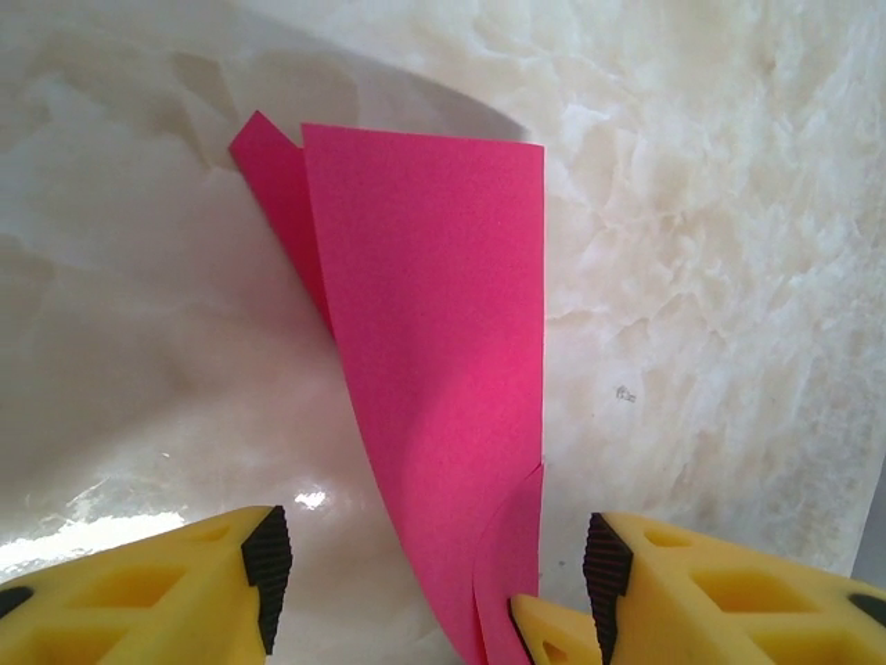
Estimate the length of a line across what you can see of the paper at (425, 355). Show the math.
Real size: about 13.4 cm
Opposite edges: (422, 135), (430, 605)
Size in pixels = sqrt((430 - 422)^2 + (605 - 135)^2) = 470 px
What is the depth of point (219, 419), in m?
0.121
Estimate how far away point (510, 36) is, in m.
0.146
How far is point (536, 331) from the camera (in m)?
0.172
